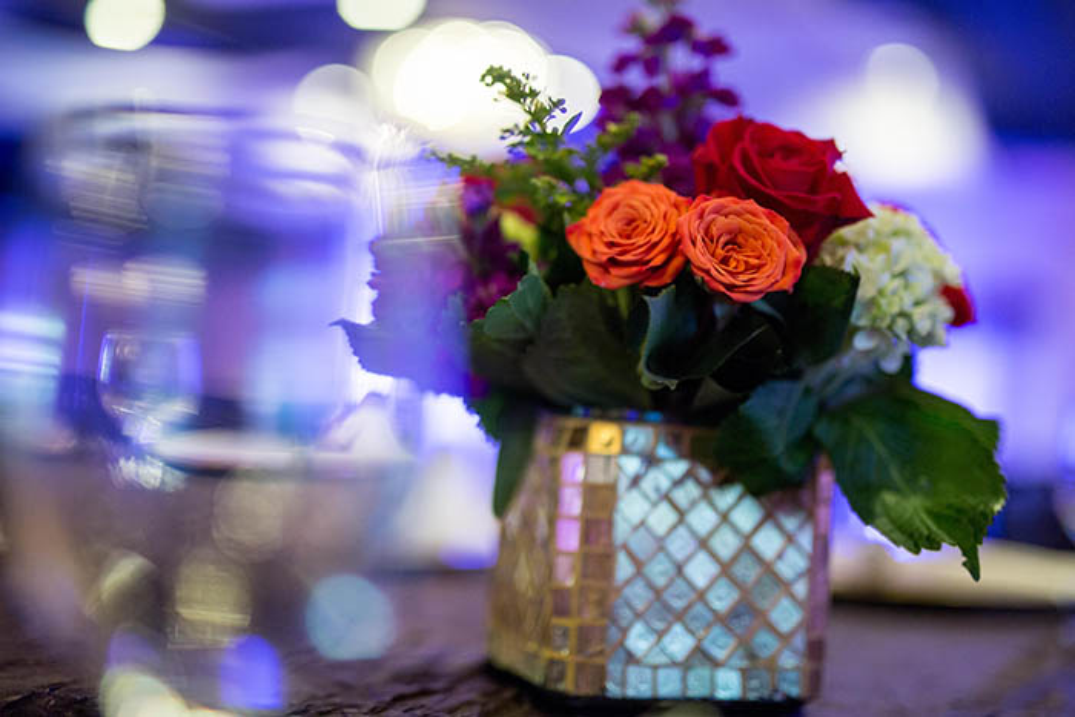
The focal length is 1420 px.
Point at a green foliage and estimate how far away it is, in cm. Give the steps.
Location: (549, 168)
Opposite edges: (509, 69), (579, 278)
Span in the image = √((579 − 509)² + (278 − 69)²) = 220 px
Physical span ≈ 9.2 cm
Depth = focal length × physical span / span in the image = 1420 × 9.2 / 220 = 59.4 cm
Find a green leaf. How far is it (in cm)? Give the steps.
Location: (917, 469)
Opposite edges: (839, 407), (988, 524)
Span in the image = √((988 − 839)² + (524 − 407)²) = 189 px
Physical span ≈ 7.5 cm
Depth = focal length × physical span / span in the image = 1420 × 7.5 / 189 = 56.3 cm
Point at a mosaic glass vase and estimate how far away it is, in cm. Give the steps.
Location: (658, 571)
Opposite edges: (504, 531), (823, 614)
Span in the image = √((823 − 504)² + (614 − 531)²) = 330 px
Physical span ≈ 13.5 cm
Depth = focal length × physical span / span in the image = 1420 × 13.5 / 330 = 58.1 cm
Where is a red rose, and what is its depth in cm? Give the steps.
Location: (779, 175)
Opposite edges: (705, 142), (871, 215)
Span in the image = √((871 − 705)² + (215 − 142)²) = 181 px
Physical span ≈ 7.2 cm
Depth = focal length × physical span / span in the image = 1420 × 7.2 / 181 = 56.5 cm
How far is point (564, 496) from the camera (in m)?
0.580
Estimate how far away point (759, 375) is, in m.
0.570
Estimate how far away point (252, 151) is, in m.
0.589
